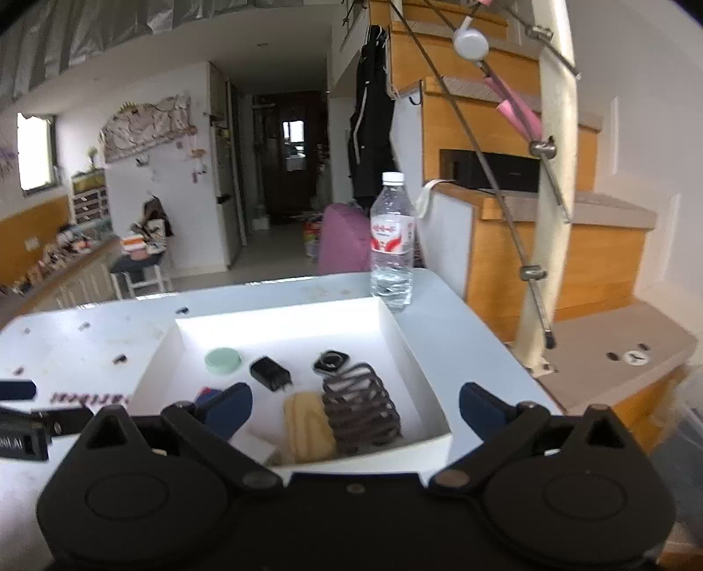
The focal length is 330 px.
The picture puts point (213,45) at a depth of 166.1 centimeters.
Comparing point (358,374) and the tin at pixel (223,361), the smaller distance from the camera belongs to point (358,374).
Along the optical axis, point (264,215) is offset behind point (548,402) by 368.1 centimeters.
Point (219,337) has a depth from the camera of 43.8 centimeters.
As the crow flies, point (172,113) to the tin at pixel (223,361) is 270.1 centimeters.
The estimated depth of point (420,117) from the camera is 61.0 centimeters.
